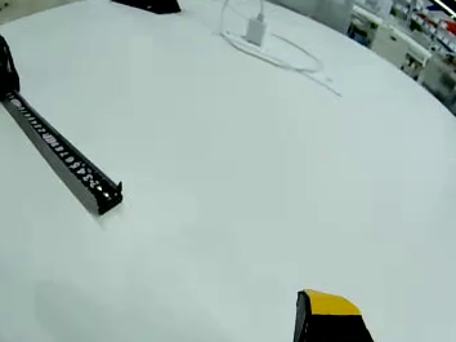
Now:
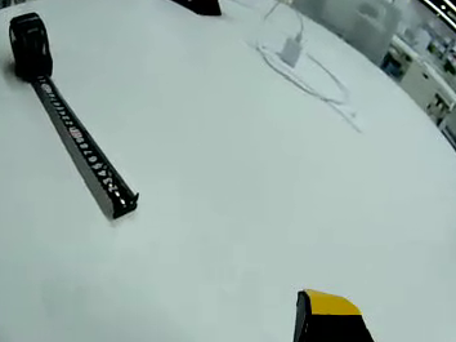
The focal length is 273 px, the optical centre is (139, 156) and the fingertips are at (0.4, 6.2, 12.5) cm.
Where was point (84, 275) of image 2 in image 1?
[77, 277]
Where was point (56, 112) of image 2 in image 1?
[27, 123]
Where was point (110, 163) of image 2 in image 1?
[88, 160]
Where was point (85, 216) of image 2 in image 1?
[71, 215]
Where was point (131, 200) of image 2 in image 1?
[114, 192]
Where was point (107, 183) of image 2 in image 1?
[88, 180]
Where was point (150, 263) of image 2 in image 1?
[145, 254]
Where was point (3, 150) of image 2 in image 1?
out of view
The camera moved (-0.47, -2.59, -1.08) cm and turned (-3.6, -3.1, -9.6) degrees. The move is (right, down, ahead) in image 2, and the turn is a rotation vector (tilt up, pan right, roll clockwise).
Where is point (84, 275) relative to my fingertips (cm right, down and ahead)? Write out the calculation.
Same point in image 1: (77, 277)
Lens distortion: significant, but it mostly cancels in the depth
With the camera's turn undone = (77, 277) rotated by (3.6, 3.1, 9.6) degrees = (76, 245)
Disparity in y = 245 - 275 = -30 px
Pixels from centre = 245 - 156 = 89 px
Depth = (focal length · move down - pixels from centre · move ahead) / disparity = (273 · (-2.59) - 89 · (-1.08)) / (-30) = (-707.07 - (-96.12)) / (-30) = -610.95 / (-30) = 20.4 cm
Right of the camera ≈ -4.5 cm
Down from the camera ≈ 9.7 cm
From the fingertips = (right, down, depth) - fingertips = (-4.5, 9.7, 20.4) - (0.4, 6.2, 12.5) = (-4.9, 3.5, 7.9) cm
Is that point where the fingertips would close? no
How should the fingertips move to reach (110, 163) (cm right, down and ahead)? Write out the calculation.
Same point in image 1: (88, 160)
Lens distortion: small
With the camera's turn undone = (88, 160) rotated by (3.6, 3.1, 9.6) degrees = (104, 136)
Disparity in y = 136 - 163 = -27 px
Pixels from centre = 136 - 156 = -20 px
Depth = (focal length · move down - pixels from centre · move ahead) / disparity = (273 · (-2.59) - (-20) · (-1.08)) / (-27) = (-707.07 - 21.6) / (-27) = -728.67 / (-27) = 27.0 cm
Right of the camera = (x - centre x) · depth / focal length = (110 - 139) · 27.0 / 273 = -2.9 cm
Down from the camera = (y - centre y) · depth / focal length = (163 - 156) · 27.0 / 273 = 0.7 cm
From the fingertips = (right, down, depth) - fingertips = (-2.9, 0.7, 27.0) - (0.4, 6.2, 12.5) = (-3.3, -5.5, 14.5) cm
Is that point where the fingertips would close? no
